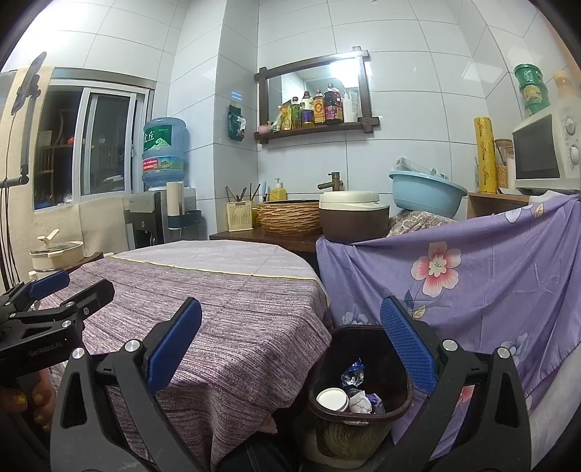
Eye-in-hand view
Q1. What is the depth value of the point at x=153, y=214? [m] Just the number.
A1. 0.949

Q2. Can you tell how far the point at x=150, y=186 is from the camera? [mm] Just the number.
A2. 1059

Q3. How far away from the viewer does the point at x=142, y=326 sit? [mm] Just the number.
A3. 288

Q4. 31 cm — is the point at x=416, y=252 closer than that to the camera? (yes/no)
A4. no

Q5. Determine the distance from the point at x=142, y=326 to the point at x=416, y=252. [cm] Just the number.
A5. 70.2

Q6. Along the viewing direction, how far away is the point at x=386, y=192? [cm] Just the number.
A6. 110.6

